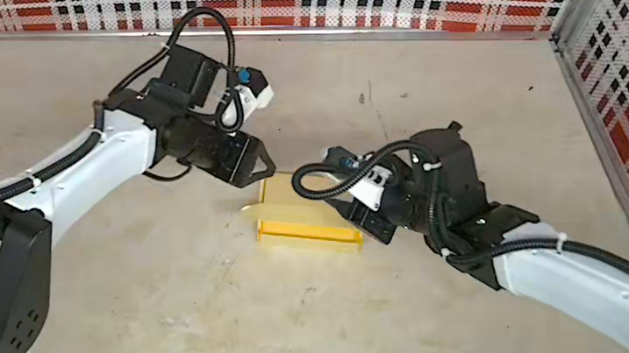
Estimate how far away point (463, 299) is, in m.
0.92
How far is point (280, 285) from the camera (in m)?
0.92
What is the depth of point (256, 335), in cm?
87.4
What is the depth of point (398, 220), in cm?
75.8
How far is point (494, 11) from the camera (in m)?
1.24
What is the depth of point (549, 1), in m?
1.22
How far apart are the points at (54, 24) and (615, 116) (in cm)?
104.7
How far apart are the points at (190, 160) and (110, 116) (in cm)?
16.2
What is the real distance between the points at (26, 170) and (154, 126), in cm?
14.2
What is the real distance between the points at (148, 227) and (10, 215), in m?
0.48
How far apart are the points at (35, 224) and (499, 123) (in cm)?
85.5
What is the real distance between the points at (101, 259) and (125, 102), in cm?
36.3
